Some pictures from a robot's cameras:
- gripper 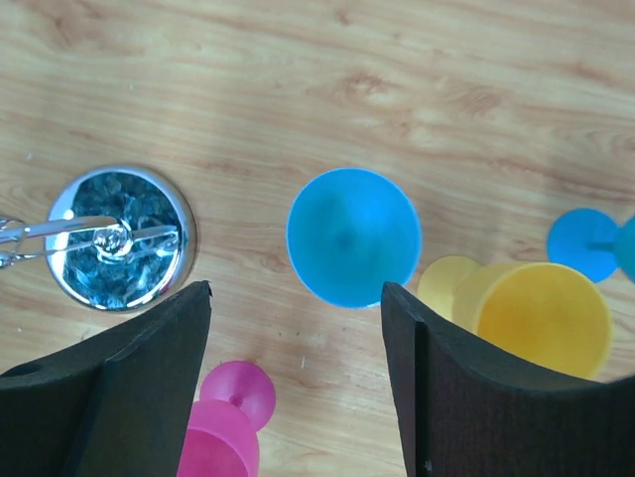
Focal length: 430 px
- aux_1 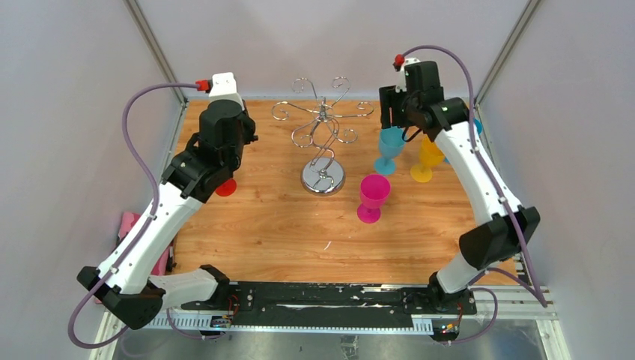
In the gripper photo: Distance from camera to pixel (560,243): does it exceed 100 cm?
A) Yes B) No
B
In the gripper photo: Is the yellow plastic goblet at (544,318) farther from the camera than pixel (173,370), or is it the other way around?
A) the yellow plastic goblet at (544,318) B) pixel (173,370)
A
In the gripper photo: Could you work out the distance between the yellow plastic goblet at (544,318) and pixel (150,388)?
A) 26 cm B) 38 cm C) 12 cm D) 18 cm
A
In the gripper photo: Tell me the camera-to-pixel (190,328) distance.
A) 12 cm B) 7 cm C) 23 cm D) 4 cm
A
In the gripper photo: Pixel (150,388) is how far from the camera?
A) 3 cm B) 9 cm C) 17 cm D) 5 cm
B
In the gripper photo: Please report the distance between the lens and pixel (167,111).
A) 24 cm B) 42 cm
B
